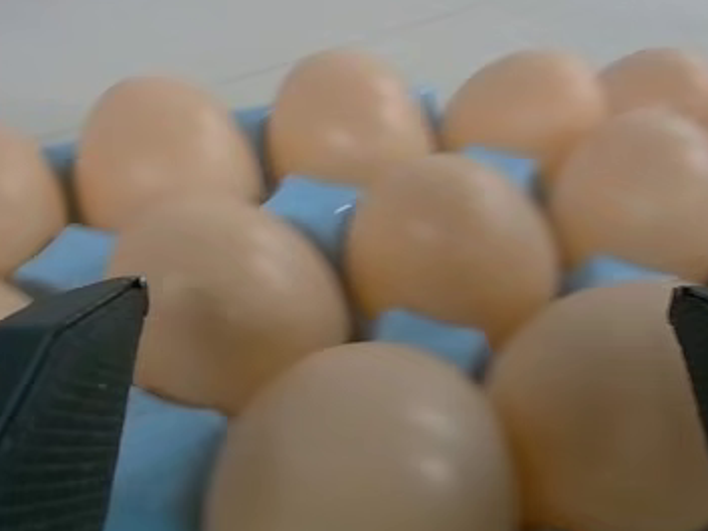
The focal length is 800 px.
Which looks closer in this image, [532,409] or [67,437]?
[67,437]

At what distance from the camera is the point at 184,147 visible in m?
0.170

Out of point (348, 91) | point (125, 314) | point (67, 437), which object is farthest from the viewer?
point (348, 91)

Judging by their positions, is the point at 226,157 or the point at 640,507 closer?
the point at 640,507

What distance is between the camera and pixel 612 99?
22.1 cm

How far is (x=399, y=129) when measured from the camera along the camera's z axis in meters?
0.186

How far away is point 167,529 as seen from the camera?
0.362 ft

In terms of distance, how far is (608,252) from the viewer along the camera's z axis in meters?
0.164

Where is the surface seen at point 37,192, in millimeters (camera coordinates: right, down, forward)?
(-65, -15, 163)

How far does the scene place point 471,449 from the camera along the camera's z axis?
0.107 meters

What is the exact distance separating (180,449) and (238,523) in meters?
0.016

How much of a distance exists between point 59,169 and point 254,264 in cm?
6.6

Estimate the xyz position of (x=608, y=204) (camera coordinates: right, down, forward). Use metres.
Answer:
(0.053, -0.013, 0.165)

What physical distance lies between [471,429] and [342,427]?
18mm

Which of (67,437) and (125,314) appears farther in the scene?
(125,314)

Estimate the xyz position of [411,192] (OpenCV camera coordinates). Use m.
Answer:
(0.011, -0.014, 0.153)

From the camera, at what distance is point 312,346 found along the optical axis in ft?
0.455

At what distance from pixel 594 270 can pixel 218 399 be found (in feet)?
0.266

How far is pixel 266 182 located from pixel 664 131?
3.59 inches

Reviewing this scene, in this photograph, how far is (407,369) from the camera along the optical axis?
0.118 metres

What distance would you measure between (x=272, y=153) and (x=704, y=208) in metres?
0.097

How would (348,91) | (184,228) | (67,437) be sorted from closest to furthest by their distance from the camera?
(67,437), (184,228), (348,91)

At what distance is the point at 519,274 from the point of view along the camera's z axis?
150mm
